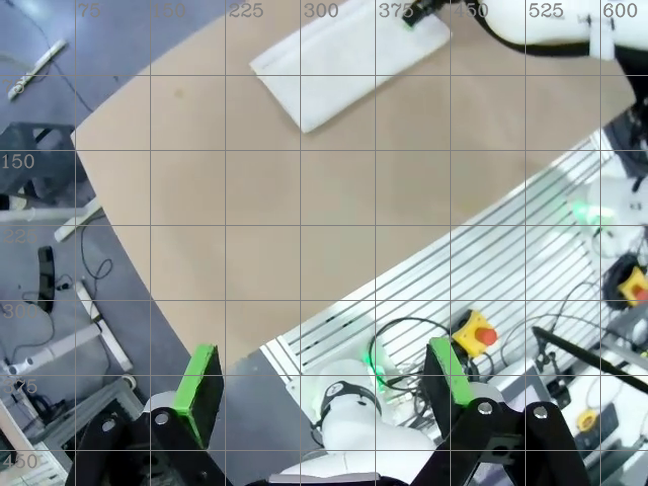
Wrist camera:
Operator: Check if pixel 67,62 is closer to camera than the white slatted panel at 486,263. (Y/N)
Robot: N.
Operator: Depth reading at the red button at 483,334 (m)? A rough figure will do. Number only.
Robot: 0.72
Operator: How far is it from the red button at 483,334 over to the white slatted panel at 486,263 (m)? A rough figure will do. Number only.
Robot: 0.17
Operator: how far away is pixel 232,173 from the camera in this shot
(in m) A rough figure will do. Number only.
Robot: 0.65
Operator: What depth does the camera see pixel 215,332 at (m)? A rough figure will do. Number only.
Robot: 0.67
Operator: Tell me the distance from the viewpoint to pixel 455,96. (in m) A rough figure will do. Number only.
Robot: 0.63
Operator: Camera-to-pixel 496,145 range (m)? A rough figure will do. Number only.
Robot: 0.63
